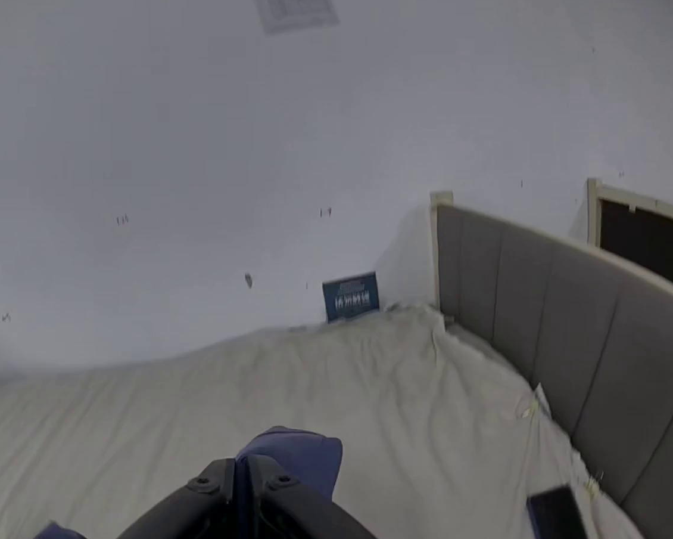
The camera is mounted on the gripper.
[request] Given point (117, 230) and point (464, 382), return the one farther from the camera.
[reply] point (117, 230)
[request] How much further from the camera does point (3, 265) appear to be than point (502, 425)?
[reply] 26.0cm
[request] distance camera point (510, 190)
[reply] 113.0cm
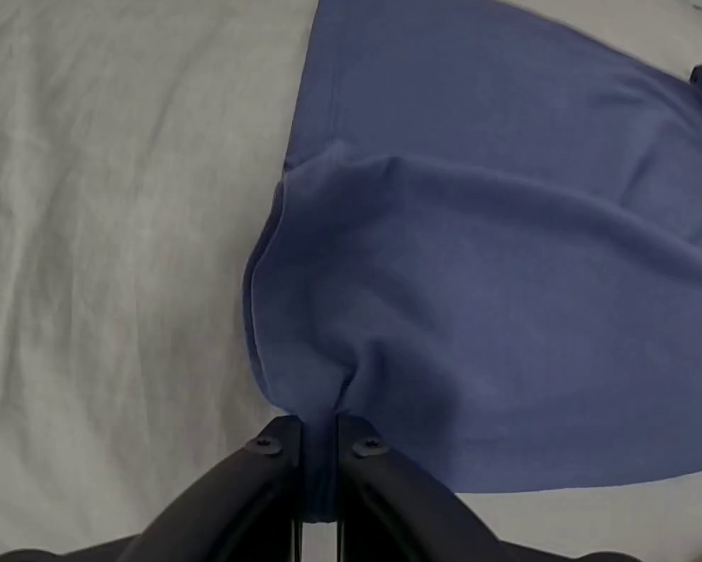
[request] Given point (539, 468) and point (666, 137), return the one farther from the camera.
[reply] point (666, 137)
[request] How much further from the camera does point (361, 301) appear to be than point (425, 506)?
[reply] 8.0cm
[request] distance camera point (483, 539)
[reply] 6.0cm
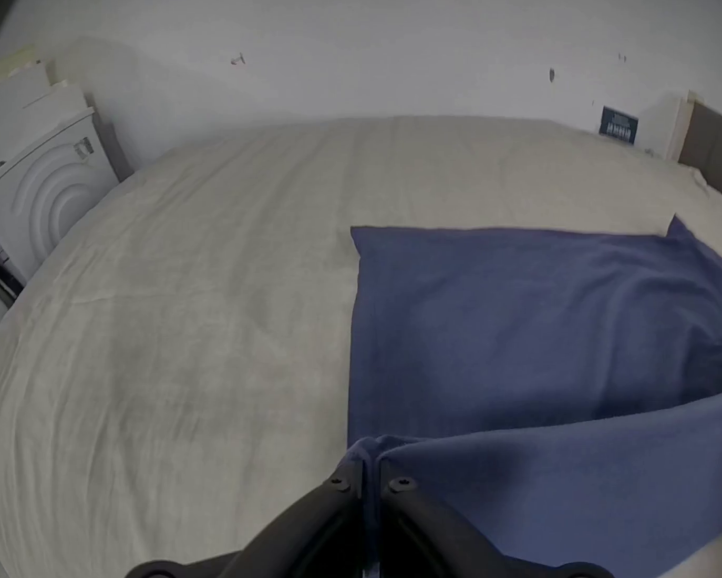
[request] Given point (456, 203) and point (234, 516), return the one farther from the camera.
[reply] point (456, 203)
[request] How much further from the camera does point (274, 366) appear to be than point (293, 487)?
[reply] 6.3cm
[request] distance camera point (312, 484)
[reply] 14.9cm
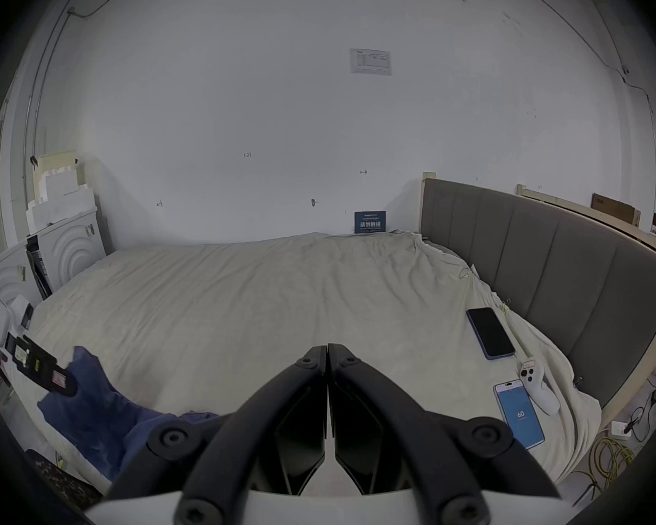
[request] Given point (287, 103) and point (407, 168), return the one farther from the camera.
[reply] point (407, 168)
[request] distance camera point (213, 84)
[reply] 82.6cm
